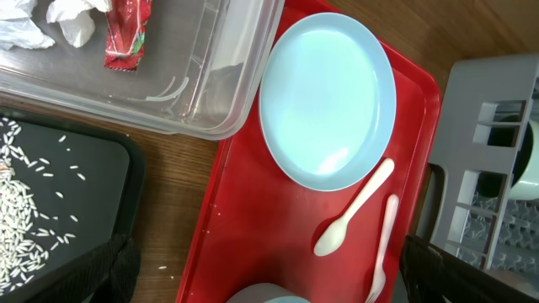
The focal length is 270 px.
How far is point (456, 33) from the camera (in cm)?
41.0
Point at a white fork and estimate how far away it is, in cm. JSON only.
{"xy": [383, 244], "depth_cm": 37.2}
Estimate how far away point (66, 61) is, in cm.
19.4
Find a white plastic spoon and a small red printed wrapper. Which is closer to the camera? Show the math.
White plastic spoon: at (354, 209), depth ≈ 33.7 cm
Small red printed wrapper: at (126, 38), depth ≈ 19.6 cm
Comparison: 19.6 < 33.7
Closer to the camera: small red printed wrapper
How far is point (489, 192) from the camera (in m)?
0.34
